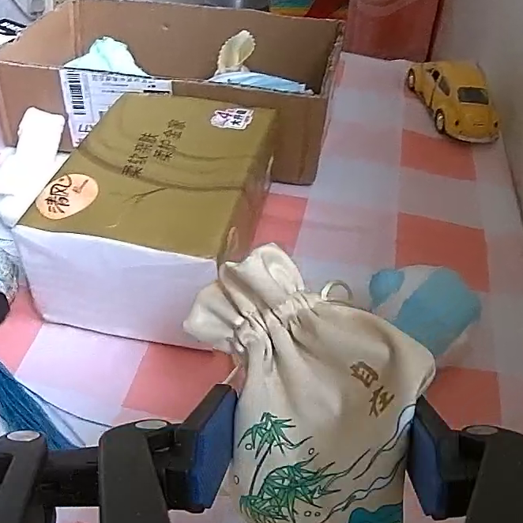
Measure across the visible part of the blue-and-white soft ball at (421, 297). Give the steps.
Actual size ≈ 4.6 cm
Endpoints: (382, 269), (466, 329)
Size in pixels = √((466 − 382)² + (329 − 269)²) = 103 px
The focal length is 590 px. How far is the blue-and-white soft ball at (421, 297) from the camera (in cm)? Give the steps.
Depth = focal length × actual size ÷ size in pixels = 590 × 4.6 ÷ 103 = 26.3 cm
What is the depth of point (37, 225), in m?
0.230
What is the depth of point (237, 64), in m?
0.397
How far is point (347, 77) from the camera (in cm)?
50.3
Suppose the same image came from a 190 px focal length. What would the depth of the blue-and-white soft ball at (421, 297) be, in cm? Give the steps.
Depth = focal length × actual size ÷ size in pixels = 190 × 4.6 ÷ 103 = 8.5 cm
